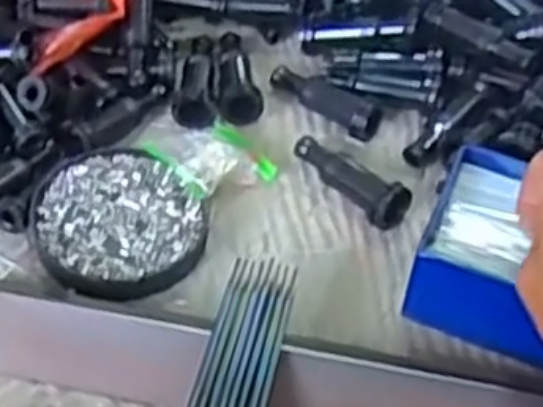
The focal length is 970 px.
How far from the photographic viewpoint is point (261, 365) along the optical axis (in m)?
0.40

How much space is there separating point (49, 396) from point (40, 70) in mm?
186

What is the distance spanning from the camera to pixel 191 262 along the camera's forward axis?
1.512 feet

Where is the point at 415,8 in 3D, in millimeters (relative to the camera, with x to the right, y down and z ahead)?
(82, -111, 561)

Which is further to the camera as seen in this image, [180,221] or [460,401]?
[180,221]

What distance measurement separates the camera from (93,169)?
486 millimetres

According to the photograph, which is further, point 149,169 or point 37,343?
point 149,169

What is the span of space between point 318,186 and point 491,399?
5.99 inches

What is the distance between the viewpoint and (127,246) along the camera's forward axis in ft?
1.52

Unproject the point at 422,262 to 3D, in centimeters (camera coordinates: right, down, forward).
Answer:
(6.5, 2.6, 43.0)

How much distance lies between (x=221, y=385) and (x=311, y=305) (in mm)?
80

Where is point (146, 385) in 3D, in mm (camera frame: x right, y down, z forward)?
(-54, 78, 416)

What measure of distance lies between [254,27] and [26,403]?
0.28 meters

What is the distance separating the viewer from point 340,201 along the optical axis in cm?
50.3

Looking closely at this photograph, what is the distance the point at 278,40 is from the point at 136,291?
21.0 centimetres

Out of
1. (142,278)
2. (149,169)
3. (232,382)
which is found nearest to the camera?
(232,382)

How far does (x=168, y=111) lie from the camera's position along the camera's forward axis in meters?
0.53

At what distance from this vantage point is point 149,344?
419 mm

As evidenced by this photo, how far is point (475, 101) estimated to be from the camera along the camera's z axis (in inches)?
21.10

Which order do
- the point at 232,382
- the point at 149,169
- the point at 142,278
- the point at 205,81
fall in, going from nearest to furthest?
the point at 232,382
the point at 142,278
the point at 149,169
the point at 205,81

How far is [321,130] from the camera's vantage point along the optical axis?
1.779 feet

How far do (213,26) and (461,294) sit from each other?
0.792ft

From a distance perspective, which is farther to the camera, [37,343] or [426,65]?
[426,65]
